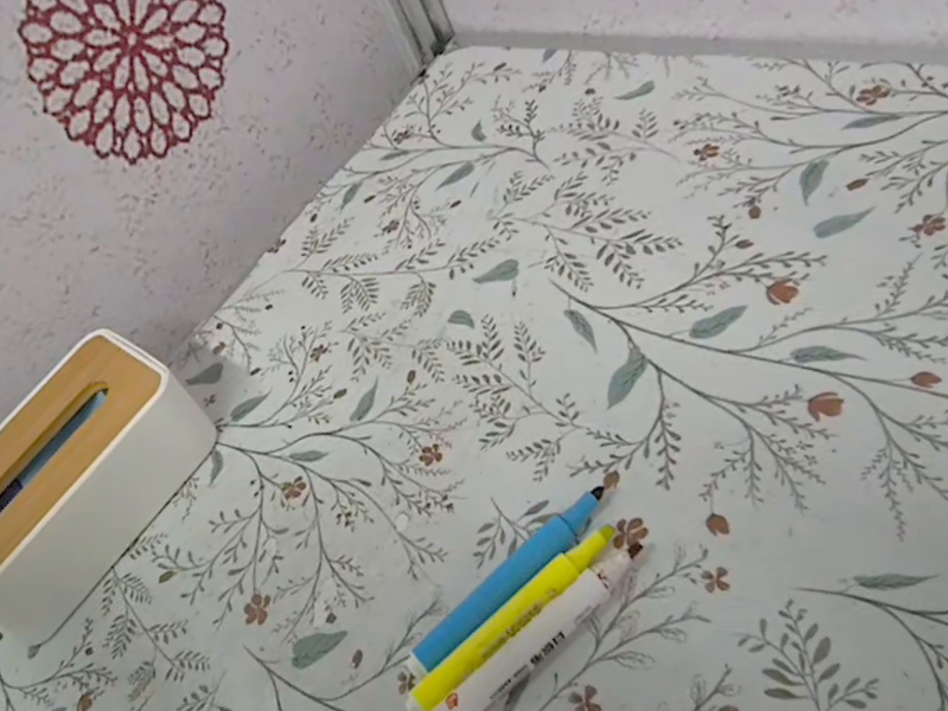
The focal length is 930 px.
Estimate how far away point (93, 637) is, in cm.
56.6
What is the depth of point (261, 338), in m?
0.678
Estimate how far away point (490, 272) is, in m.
0.602
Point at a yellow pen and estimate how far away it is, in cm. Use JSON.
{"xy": [581, 554], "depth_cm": 43.4}
